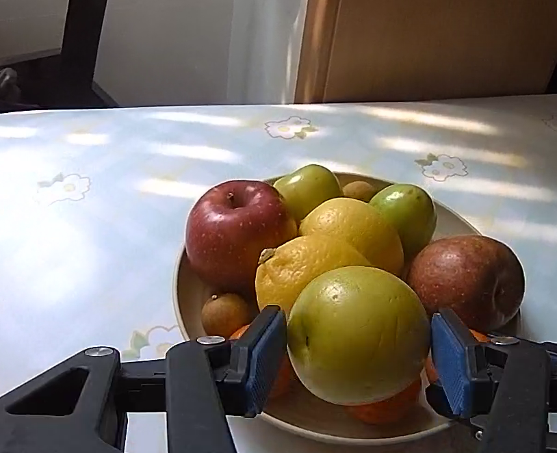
How much more distant from the viewpoint is the surface at x=430, y=268 than the surface at x=352, y=364?
1. 5.5 centimeters
2. 25.2 centimeters
3. 2.5 centimeters
4. 11.7 centimeters
4. 11.7 centimeters
What is the depth separation between the surface at x=311, y=329 and the surface at x=113, y=256, the farther of the two?
1. 16.9 centimeters
2. 34.0 centimeters
1. 16.9 centimeters
The surface at x=129, y=154 farther than the surface at x=382, y=324 by?
1. 25.6 centimeters
2. 12.2 centimeters
3. 53.7 centimeters
4. 112.7 centimeters
1. 25.6 centimeters
Tell me how far into the scene the surface at x=345, y=368 sits, measured from the camera.
1. 14.0 centimeters
2. 6.4 centimeters
3. 30.7 centimeters
1. 14.0 centimeters
